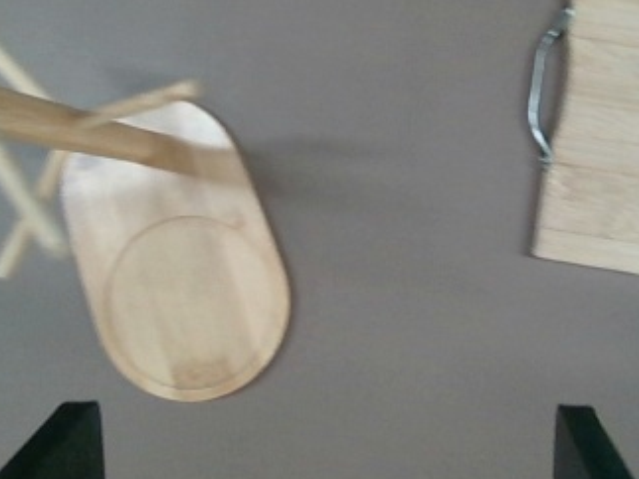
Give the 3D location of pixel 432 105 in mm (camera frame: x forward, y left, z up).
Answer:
(534, -80, 95)

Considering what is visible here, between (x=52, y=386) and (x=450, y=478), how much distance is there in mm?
288

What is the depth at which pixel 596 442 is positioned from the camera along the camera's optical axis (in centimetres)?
13.3

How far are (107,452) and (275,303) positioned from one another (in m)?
0.16

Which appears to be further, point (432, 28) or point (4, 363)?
point (4, 363)

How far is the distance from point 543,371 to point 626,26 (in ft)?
0.80

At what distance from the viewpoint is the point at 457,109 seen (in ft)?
1.75

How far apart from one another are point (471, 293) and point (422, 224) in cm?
5.9

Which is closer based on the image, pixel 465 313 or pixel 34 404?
pixel 465 313

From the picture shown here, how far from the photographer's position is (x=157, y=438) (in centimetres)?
56.5

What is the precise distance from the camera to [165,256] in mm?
550

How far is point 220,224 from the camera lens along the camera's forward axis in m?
0.54

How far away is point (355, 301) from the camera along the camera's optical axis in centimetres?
54.6

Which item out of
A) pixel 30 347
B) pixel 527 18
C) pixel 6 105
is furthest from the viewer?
pixel 30 347

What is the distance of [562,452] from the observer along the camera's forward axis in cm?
14.3

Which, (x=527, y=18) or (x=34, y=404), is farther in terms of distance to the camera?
(x=34, y=404)

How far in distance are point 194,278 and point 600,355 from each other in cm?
28.7

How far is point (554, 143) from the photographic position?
0.51m

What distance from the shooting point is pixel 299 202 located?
0.55 metres

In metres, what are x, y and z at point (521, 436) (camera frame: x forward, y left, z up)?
(0.537, -0.140, -0.135)

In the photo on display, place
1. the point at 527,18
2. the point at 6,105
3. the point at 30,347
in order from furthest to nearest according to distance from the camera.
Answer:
the point at 30,347
the point at 527,18
the point at 6,105

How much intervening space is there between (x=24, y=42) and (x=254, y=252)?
0.23 m

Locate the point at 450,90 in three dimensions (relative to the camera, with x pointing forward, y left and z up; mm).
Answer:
(533, -93, 106)
